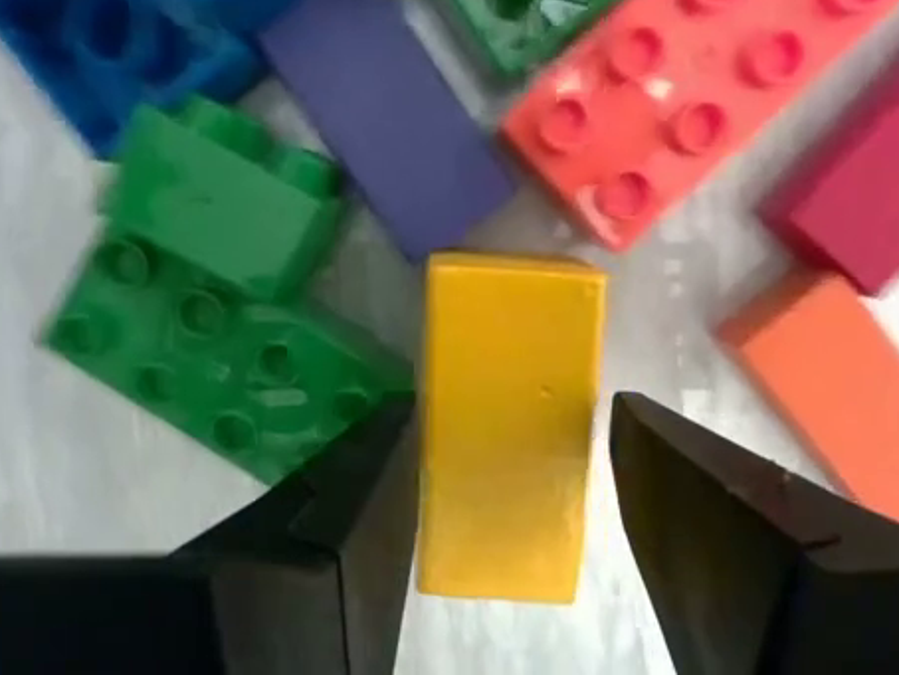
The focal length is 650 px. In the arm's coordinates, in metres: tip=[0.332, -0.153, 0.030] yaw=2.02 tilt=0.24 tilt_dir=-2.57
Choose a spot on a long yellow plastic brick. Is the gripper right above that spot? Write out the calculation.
Long yellow plastic brick: pixel (505, 422)
Going straight down, the gripper lands at: (506, 429)
Offset right in the picture ~ 0.000 m
Offset up in the picture ~ 0.001 m
Picture right, in the arm's axes = (cos(yaw), sin(yaw)) = (cos(2.02), sin(2.02)) = (-0.434, 0.901)
Picture up, in the arm's axes = (-sin(yaw), cos(yaw)) = (-0.901, -0.434)
Move = offset right * picture right + offset up * picture up = 0.000 * (-0.434, 0.901) + 0.001 * (-0.901, -0.434) = (-0.001, 0.000) m
New position = tip + move = (0.332, -0.153) + (-0.001, 0.000) = (0.331, -0.153) m
Distance to move = sqrt((-0.001)**2 + 0.000**2) = 0.001 m
Lined up (within 0.02 m)? 0.001 < 0.02, so yes
